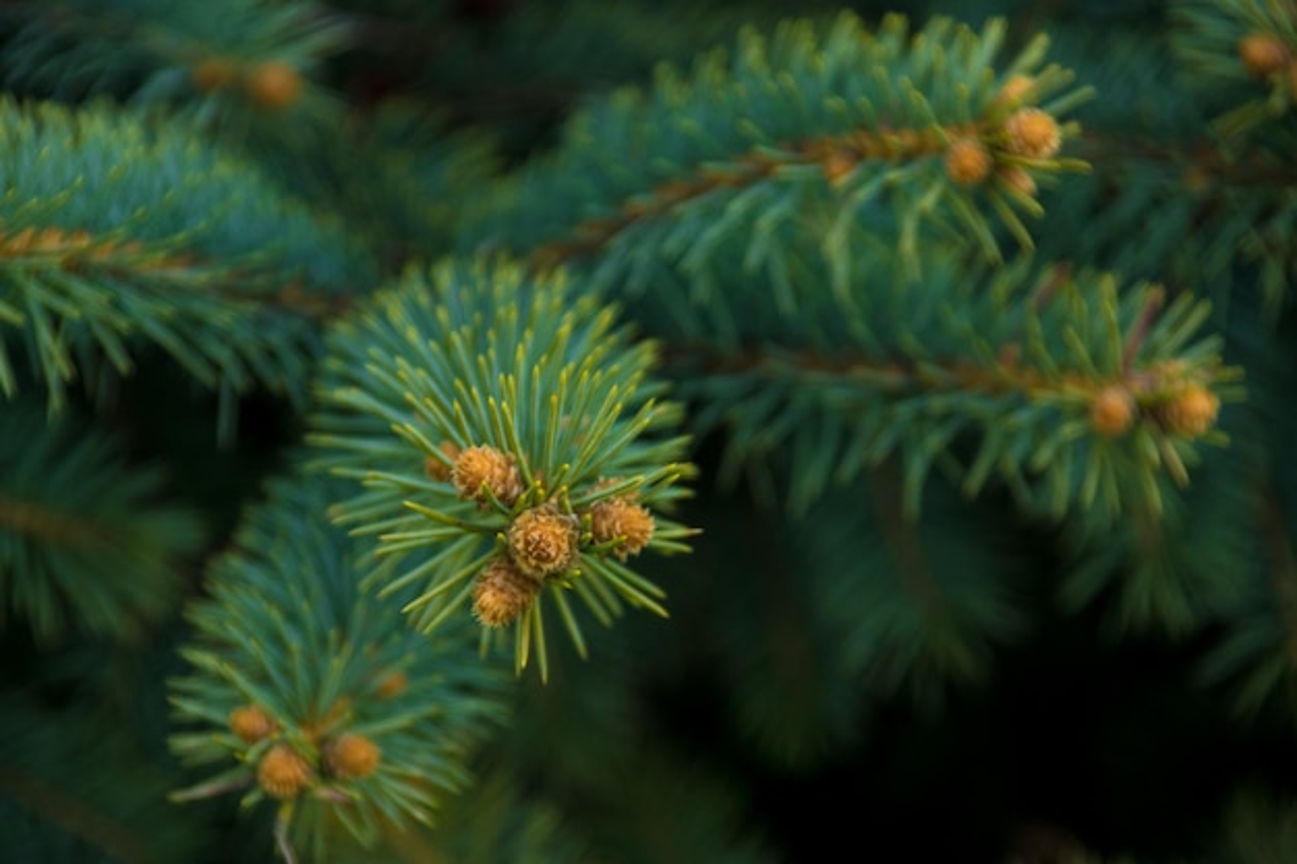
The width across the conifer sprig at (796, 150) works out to 4.4 centimeters.
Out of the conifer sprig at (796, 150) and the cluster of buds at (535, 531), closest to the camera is the cluster of buds.
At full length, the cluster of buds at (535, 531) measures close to 3.0 centimeters.
